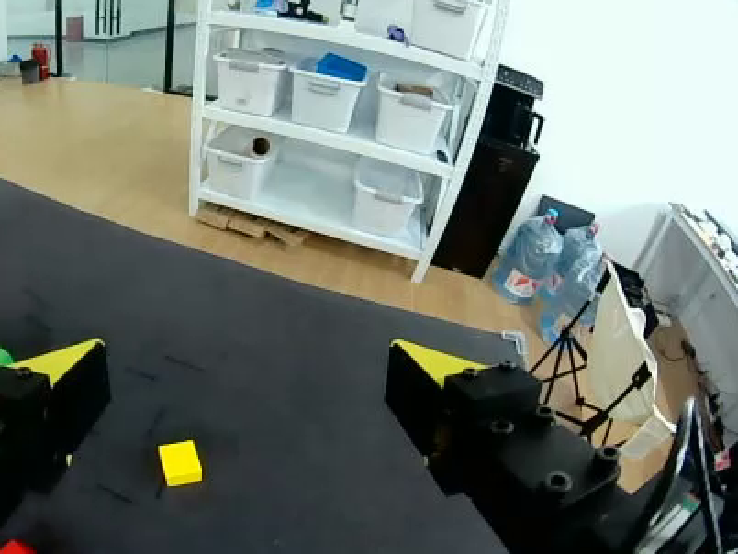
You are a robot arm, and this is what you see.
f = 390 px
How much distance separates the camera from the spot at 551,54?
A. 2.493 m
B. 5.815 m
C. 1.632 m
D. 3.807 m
C. 1.632 m
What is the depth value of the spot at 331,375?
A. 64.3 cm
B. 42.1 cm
B. 42.1 cm
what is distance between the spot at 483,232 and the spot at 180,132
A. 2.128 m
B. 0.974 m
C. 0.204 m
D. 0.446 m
A. 2.128 m
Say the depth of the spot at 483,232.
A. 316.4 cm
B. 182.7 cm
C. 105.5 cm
B. 182.7 cm
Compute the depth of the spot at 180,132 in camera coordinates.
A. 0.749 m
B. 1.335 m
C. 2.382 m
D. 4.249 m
C. 2.382 m
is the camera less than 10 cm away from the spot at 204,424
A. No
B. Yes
A. No
